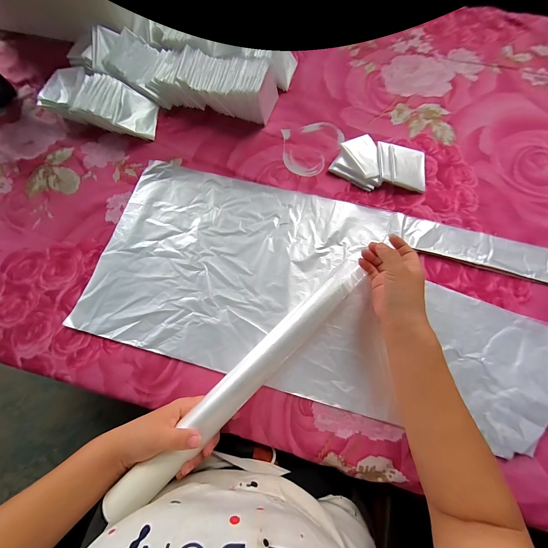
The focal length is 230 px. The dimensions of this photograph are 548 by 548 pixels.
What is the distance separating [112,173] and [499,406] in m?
0.691

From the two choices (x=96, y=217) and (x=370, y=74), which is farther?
(x=370, y=74)

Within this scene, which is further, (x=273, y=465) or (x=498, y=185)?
(x=498, y=185)

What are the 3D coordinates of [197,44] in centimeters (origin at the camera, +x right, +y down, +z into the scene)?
(-14.2, -42.5, 43.6)

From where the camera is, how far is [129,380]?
330mm

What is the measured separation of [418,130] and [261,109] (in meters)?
0.292

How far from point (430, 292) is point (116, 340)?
468 millimetres

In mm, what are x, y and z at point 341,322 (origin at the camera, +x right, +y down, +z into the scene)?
(99, 72, 345)

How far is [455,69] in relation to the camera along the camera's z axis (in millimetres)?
468

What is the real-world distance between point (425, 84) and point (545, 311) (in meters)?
0.456

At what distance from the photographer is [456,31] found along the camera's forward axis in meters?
0.498

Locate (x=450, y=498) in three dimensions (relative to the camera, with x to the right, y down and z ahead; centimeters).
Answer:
(17.1, 21.8, 22.9)

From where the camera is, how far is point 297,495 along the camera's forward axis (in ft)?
0.896

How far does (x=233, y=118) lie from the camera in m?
0.457

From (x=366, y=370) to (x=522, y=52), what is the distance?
2.313ft

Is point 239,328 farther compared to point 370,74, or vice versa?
point 370,74

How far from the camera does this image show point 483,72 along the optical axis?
46.6cm

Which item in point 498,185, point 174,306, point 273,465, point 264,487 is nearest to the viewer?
point 264,487

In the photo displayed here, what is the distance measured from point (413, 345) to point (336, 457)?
0.578 feet

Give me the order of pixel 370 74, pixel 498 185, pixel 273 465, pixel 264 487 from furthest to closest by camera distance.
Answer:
pixel 370 74
pixel 498 185
pixel 273 465
pixel 264 487

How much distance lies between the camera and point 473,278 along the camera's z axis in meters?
0.358

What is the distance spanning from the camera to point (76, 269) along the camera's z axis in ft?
1.233

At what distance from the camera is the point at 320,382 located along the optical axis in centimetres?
32.3
